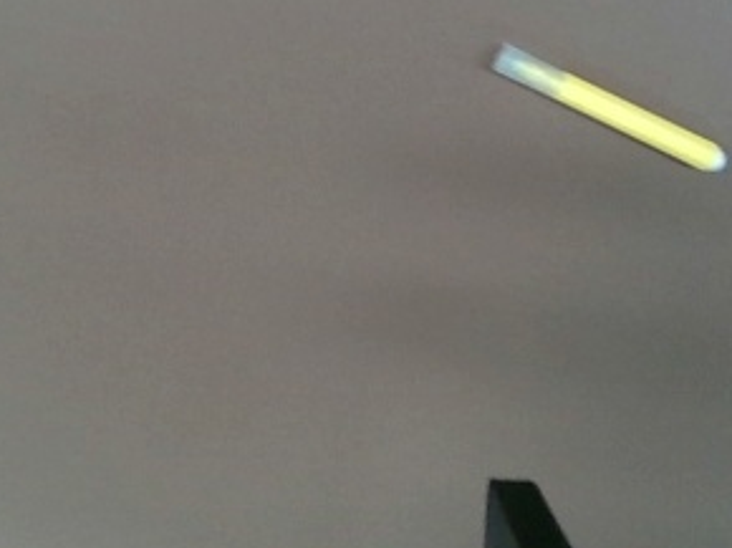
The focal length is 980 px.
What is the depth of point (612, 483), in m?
0.576
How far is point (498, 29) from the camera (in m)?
0.519
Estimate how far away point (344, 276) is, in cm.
55.7
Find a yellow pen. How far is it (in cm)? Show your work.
Location: (609, 114)
Edges: (493, 55), (726, 166)
Size in the image = √((726 − 493)² + (166 − 55)²) = 258 px
True size ≈ 13.9 cm
Depth = focal length × true size ÷ size in the image = 980 × 13.9 ÷ 258 = 52.8 cm
